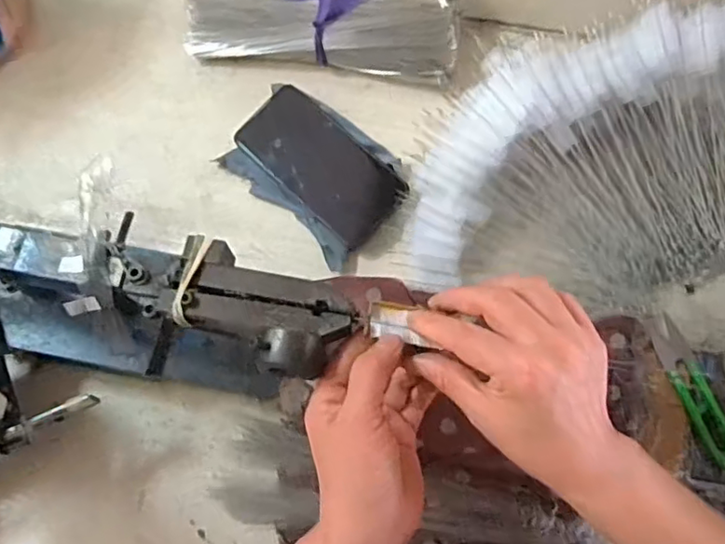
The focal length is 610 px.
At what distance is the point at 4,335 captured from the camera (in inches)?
18.73

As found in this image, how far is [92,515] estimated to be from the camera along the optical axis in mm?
482

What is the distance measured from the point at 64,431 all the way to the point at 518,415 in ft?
1.251

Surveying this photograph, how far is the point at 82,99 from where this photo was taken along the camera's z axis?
0.619 metres

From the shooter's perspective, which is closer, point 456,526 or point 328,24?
point 456,526

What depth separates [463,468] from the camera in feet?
1.538

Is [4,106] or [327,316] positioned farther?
[4,106]

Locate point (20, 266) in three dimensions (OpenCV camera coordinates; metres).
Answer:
(-0.212, -0.003, 0.378)

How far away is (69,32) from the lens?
643mm

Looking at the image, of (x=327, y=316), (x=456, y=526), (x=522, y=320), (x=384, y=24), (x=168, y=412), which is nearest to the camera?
(x=522, y=320)

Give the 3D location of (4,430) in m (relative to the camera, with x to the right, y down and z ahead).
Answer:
(-0.258, 0.114, 0.432)

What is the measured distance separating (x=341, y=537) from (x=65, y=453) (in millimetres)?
293

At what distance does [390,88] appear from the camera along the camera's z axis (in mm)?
605

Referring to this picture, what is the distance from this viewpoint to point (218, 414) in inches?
19.85

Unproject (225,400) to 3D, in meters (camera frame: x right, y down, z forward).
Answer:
(-0.114, 0.107, 0.501)

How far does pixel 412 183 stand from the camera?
0.543 m

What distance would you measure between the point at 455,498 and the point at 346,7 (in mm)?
439

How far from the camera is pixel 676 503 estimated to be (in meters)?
0.319

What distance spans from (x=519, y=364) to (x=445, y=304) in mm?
65

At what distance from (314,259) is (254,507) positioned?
214 millimetres

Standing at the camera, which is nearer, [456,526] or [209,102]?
[456,526]

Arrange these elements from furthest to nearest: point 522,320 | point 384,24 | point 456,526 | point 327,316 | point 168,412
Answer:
point 384,24
point 168,412
point 456,526
point 327,316
point 522,320

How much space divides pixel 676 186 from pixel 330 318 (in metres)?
0.354
